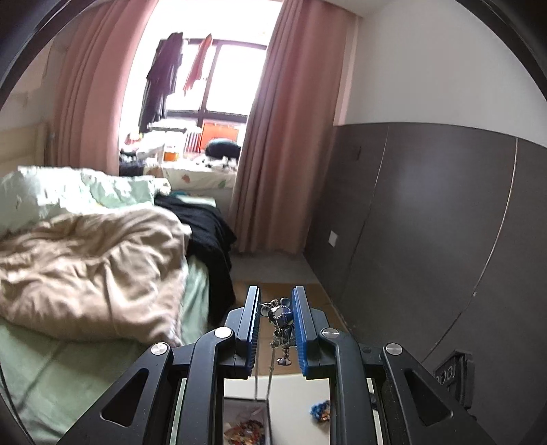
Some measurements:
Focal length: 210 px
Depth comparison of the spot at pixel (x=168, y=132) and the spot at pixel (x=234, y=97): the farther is the spot at pixel (x=234, y=97).
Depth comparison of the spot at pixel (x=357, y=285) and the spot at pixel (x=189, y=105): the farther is the spot at pixel (x=189, y=105).
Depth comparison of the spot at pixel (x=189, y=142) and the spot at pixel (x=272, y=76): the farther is the spot at pixel (x=189, y=142).
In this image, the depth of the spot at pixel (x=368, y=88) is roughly 106 centimeters.
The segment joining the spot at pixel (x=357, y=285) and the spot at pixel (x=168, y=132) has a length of 180 centimeters.
